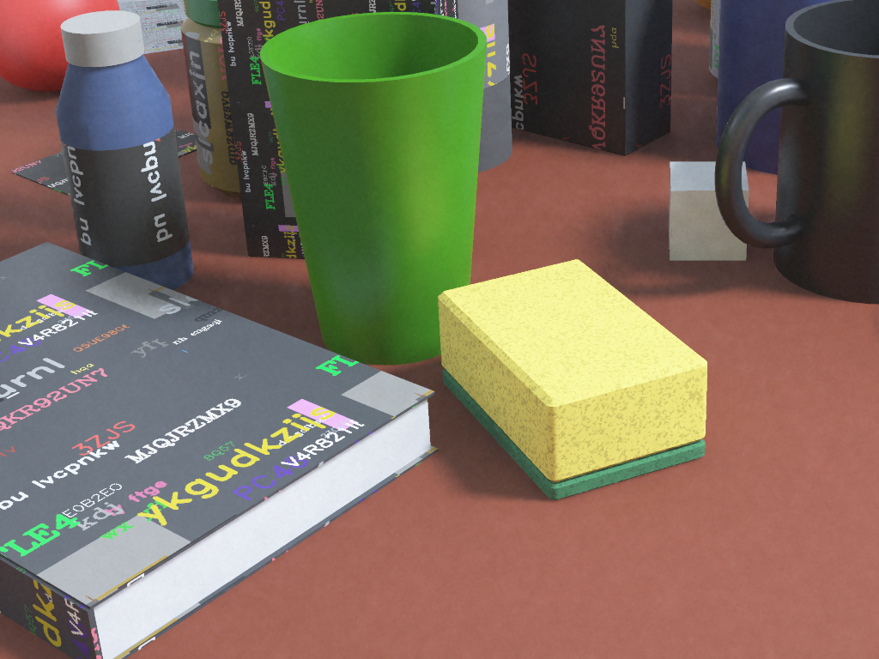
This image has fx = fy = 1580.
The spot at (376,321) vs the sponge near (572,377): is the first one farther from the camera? Yes
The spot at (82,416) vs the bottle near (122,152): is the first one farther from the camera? No
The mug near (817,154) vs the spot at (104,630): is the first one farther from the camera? Yes
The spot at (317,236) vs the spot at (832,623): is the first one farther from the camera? Yes
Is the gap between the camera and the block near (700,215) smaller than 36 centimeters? No
